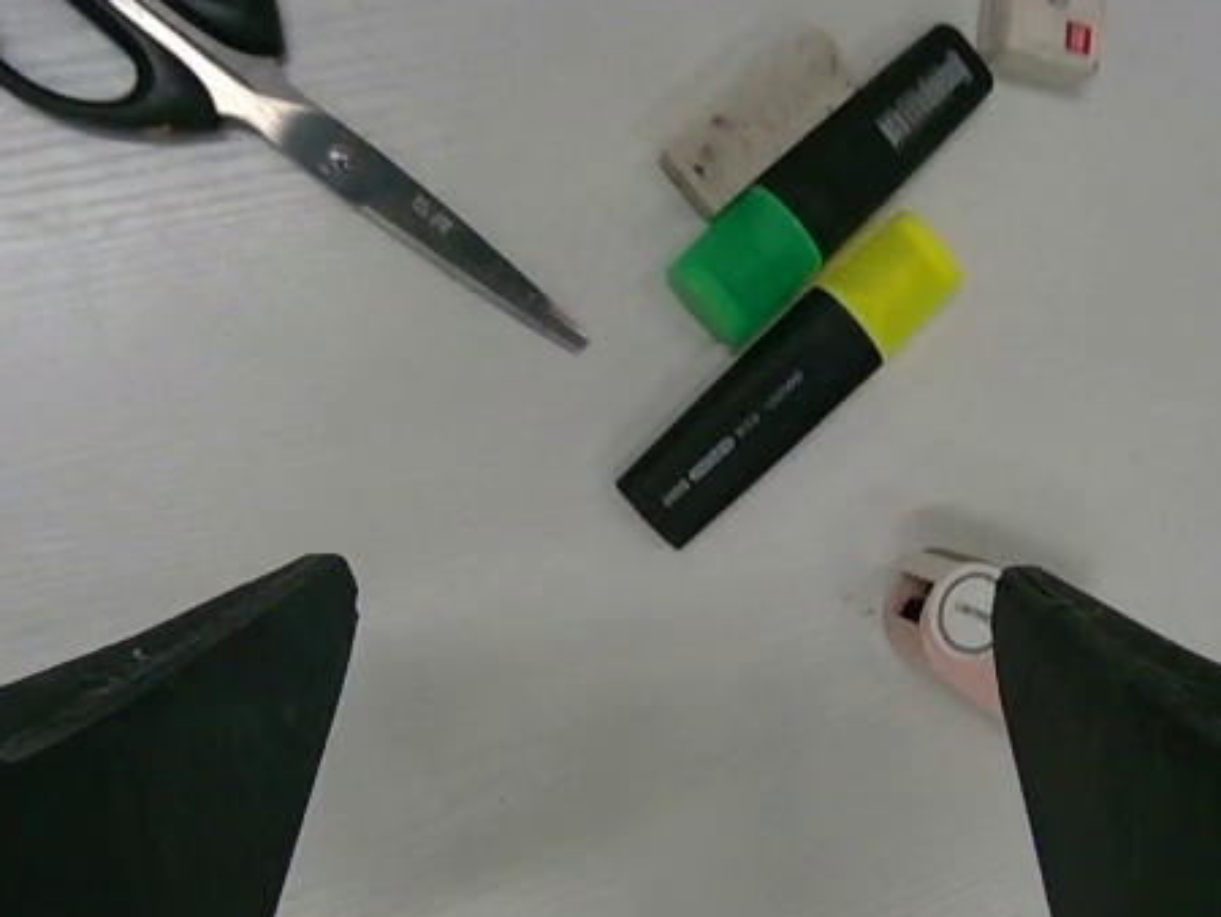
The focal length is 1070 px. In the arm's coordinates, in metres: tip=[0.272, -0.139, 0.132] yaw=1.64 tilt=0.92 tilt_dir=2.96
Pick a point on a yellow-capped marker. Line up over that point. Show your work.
Yellow-capped marker: at (785, 392)
Going straight down, the gripper lands at: (536, 530)
Error right in the image ≈ 0.059 m
Error up in the image ≈ 0.034 m
Image right, in the arm's axes = (cos(yaw), sin(yaw)) = (cos(1.64), sin(1.64)) = (-0.069, 0.998)
Image up, in the arm's axes = (-sin(yaw), cos(yaw)) = (-0.998, -0.069)
Move = error right × image right + error up × image up = 0.059 × (-0.069, 0.998) + 0.034 × (-0.998, -0.069) = (-0.038, 0.057) m
Target = tip + move = (0.272, -0.139) + (-0.038, 0.057) = (0.234, -0.082) m
Distance to move = √((-0.038)² + 0.057²) = 0.069 m
Lined up to begin with (within 0.02 m)? 0.069 ≥ 0.02, so no
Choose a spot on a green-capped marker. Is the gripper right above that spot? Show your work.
Green-capped marker: at (839, 188)
Going straight down, the gripper lands at: (536, 530)
Error right in the image ≈ 0.073 m
Error up in the image ≈ 0.086 m
Image right, in the arm's axes = (cos(yaw), sin(yaw)) = (cos(1.64), sin(1.64)) = (-0.069, 0.998)
Image up, in the arm's axes = (-sin(yaw), cos(yaw)) = (-0.998, -0.069)
Move = error right × image right + error up × image up = 0.073 × (-0.069, 0.998) + 0.086 × (-0.998, -0.069) = (-0.091, 0.067) m
Target = tip + move = (0.272, -0.139) + (-0.091, 0.067) = (0.181, -0.072) m
Distance to move = √((-0.091)² + 0.067²) = 0.113 m
Lined up (within 0.02 m)? 0.113 ≥ 0.02, so no
